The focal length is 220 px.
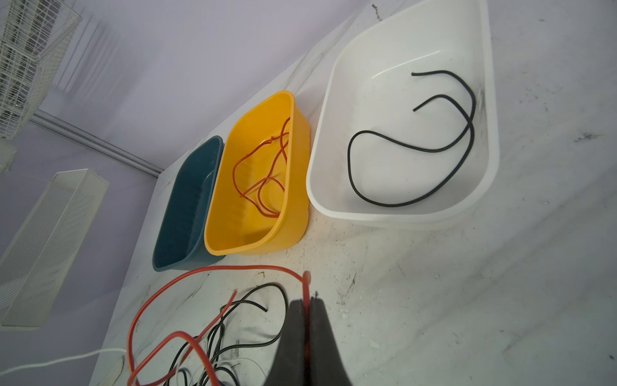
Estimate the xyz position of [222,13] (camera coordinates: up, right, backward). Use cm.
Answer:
(34.1, -17.4, -45.5)

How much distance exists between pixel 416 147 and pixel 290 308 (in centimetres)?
22.3

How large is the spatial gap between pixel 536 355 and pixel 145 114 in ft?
2.805

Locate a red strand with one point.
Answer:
[234, 267]

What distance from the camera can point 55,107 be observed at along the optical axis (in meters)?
0.605

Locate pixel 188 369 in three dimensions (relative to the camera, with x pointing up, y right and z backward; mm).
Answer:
(-259, -176, -327)

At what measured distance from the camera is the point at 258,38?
0.497 m

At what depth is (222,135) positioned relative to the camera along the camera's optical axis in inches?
23.56

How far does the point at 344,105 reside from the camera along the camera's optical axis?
30.2 cm

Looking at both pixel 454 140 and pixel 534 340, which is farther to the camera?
pixel 454 140

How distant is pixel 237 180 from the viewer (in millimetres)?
397

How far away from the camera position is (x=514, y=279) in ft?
0.533

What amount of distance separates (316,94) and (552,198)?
0.344m

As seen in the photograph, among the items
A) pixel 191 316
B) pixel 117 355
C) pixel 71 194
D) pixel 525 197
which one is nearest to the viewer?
pixel 525 197

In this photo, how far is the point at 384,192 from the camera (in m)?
0.247

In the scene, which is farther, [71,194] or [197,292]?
[71,194]

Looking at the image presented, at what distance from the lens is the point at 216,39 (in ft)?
1.617

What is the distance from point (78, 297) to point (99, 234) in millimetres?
159
